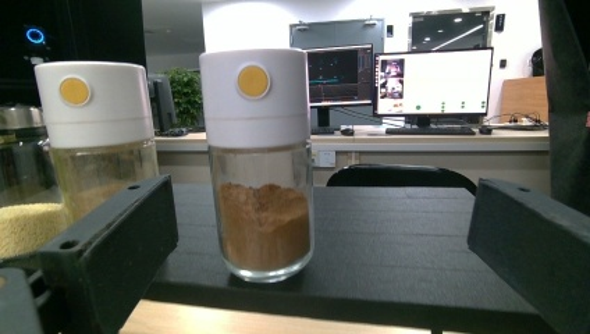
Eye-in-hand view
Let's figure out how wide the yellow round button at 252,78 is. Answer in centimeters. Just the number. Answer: 1.4
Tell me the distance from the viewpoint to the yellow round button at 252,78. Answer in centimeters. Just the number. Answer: 14.1
